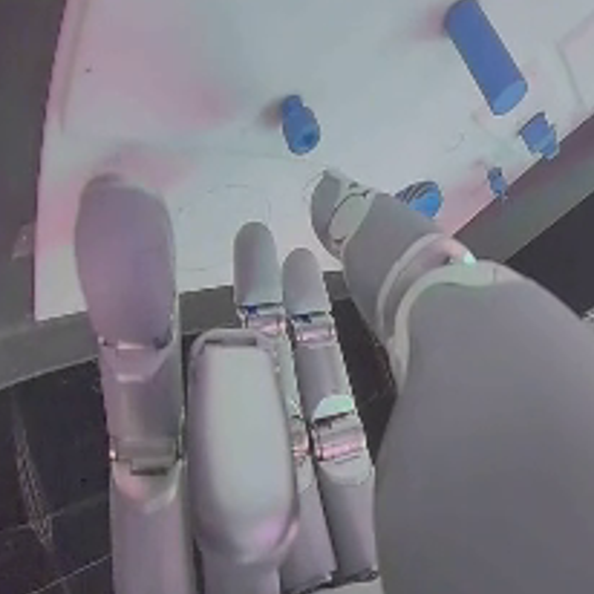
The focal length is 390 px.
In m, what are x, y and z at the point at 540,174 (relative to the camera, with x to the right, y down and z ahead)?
(0.277, -0.124, 0.389)

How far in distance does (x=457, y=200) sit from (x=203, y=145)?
0.260 m

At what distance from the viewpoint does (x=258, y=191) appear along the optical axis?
0.674 ft

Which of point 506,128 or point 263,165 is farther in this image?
point 506,128

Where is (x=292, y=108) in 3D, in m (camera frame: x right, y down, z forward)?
(-0.004, -0.057, 0.145)

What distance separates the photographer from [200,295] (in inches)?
10.80

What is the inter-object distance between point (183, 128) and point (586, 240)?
0.802m

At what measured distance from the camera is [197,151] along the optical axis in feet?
0.531

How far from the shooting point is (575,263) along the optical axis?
66.9 cm

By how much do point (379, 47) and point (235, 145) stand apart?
0.070 m

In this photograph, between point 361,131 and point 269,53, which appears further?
point 361,131

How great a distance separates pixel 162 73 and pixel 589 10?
0.219 metres

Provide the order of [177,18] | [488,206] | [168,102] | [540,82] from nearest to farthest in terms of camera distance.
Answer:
[177,18] < [168,102] < [540,82] < [488,206]

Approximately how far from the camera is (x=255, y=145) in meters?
0.175

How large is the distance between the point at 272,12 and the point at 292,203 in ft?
0.365

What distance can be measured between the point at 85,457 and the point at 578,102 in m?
0.869

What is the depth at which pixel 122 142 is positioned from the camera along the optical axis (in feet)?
0.451

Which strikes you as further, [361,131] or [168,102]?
[361,131]

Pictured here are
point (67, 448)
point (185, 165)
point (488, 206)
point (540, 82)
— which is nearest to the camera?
point (185, 165)

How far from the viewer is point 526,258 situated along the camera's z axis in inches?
29.52

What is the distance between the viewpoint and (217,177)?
0.596ft

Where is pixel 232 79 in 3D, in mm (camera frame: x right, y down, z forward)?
(-26, -64, 139)

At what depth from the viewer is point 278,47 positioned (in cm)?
13.6
